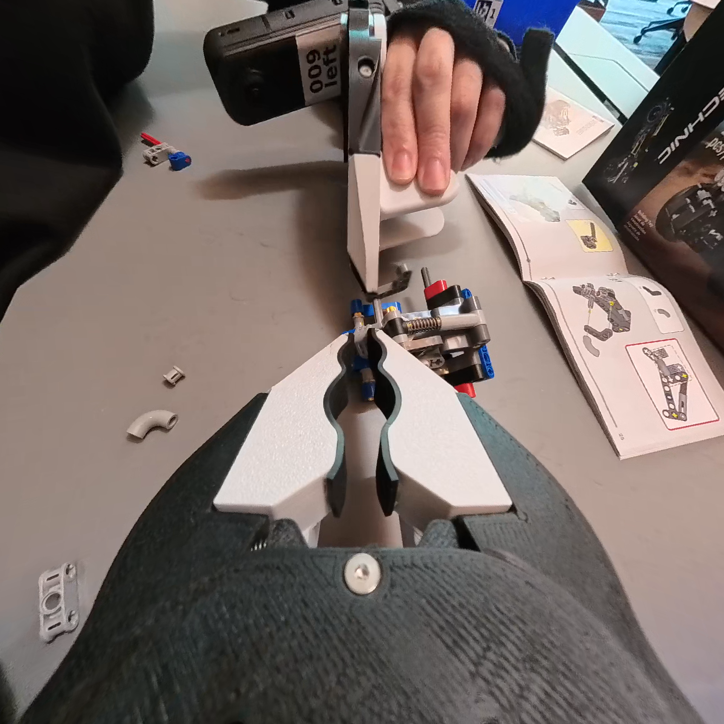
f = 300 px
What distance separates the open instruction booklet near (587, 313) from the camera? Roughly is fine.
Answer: 9 in
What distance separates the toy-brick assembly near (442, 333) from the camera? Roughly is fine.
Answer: 6 in
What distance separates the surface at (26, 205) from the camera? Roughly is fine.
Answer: 7 in
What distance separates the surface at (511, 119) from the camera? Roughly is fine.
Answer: 7 in
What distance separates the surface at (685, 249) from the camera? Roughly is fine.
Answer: 9 in
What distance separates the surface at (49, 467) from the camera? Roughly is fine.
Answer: 5 in
